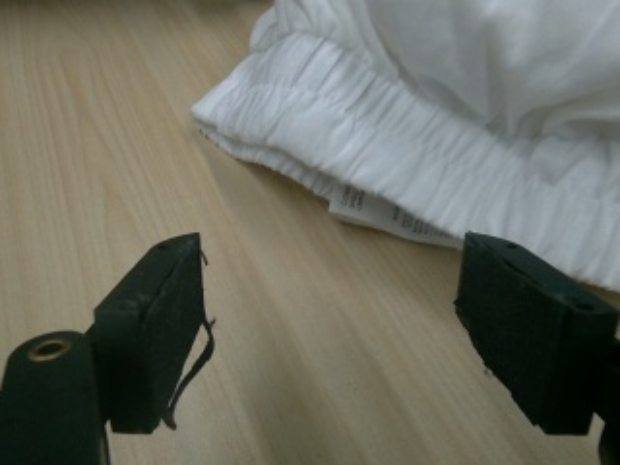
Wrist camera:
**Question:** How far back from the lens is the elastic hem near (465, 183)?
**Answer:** Somewhere near 5.2 inches.

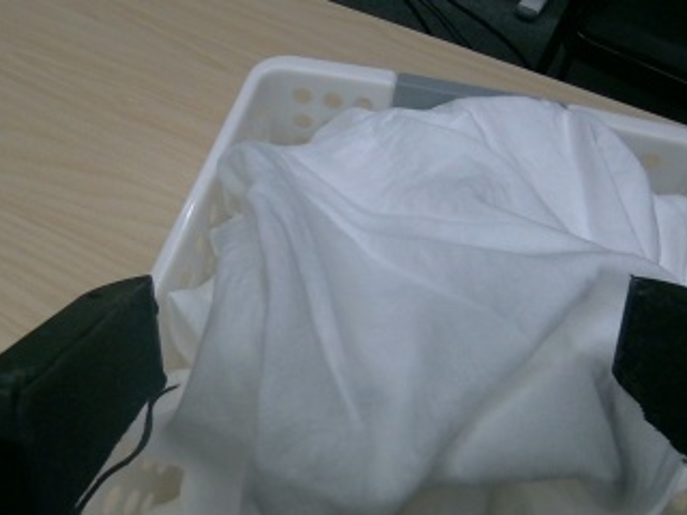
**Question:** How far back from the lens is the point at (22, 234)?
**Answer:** Somewhere near 10.5 inches.

